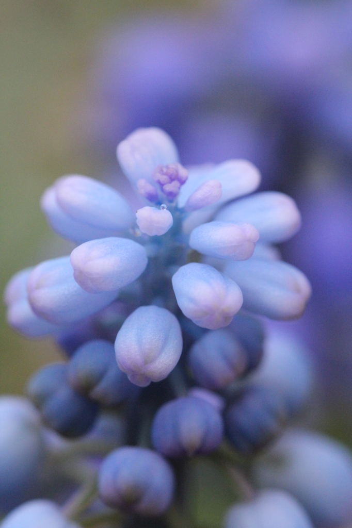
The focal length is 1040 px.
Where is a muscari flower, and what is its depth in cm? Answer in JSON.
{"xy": [168, 252], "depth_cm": 6.2}
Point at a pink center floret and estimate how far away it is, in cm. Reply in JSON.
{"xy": [171, 178], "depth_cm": 6.1}
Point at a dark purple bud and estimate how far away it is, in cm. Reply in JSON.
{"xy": [187, 427], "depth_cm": 6.0}
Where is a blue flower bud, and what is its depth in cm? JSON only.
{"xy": [285, 369], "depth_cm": 7.4}
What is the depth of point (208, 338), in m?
0.063
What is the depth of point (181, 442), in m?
0.060
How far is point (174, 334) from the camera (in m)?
0.058
